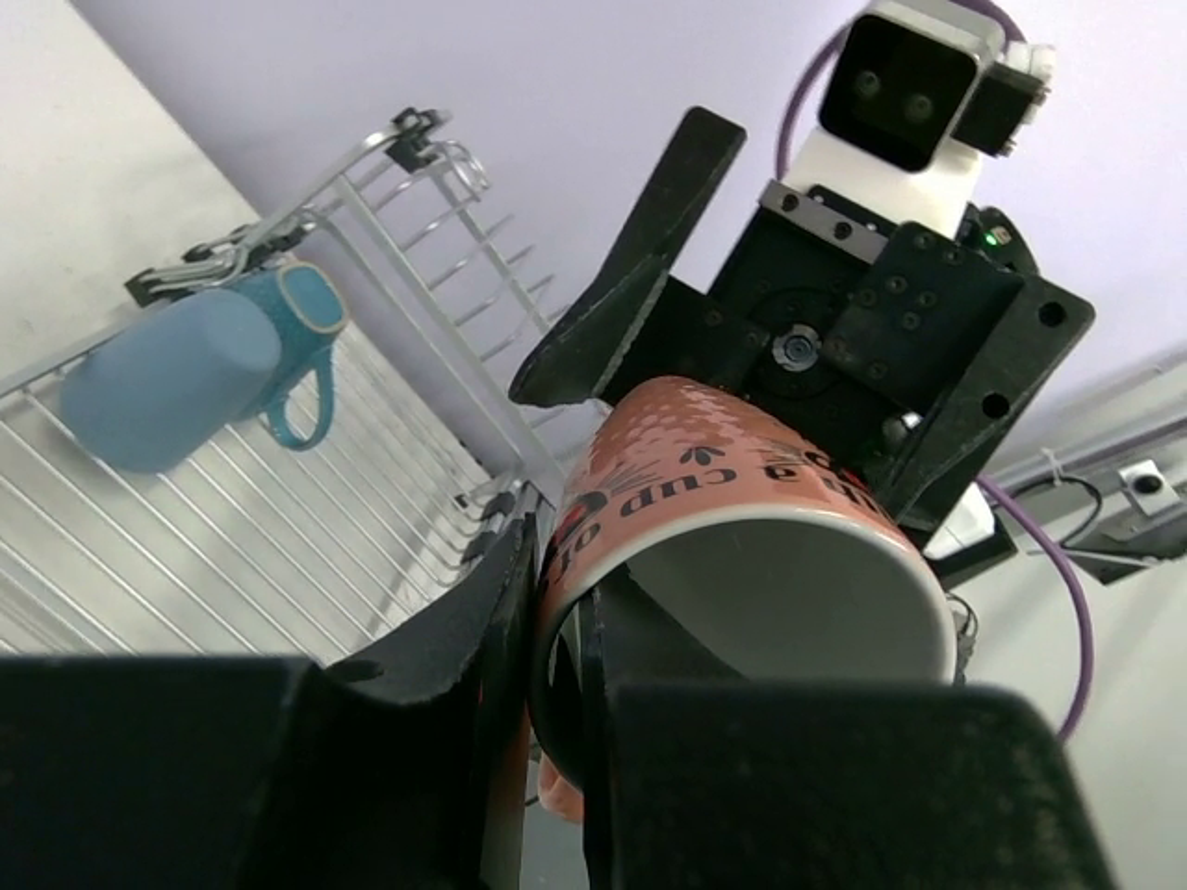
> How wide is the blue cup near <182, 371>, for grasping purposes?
2.7 in
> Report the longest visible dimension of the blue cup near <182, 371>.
4.8 in
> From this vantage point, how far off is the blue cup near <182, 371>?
14.8 in
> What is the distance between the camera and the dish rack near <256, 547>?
20.7 in
